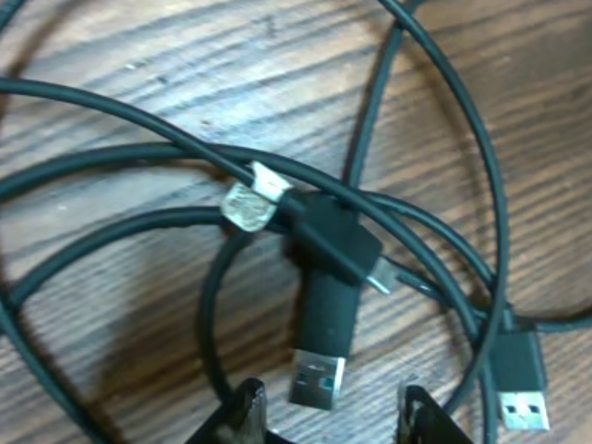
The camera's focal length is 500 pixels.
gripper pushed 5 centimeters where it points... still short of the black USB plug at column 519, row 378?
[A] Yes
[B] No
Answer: [B]
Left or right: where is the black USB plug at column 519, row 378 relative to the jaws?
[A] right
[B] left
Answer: [A]
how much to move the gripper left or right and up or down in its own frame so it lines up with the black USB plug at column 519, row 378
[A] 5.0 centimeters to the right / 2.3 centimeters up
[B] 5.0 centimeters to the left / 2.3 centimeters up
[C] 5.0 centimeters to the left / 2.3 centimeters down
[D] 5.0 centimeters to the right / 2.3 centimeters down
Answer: [D]
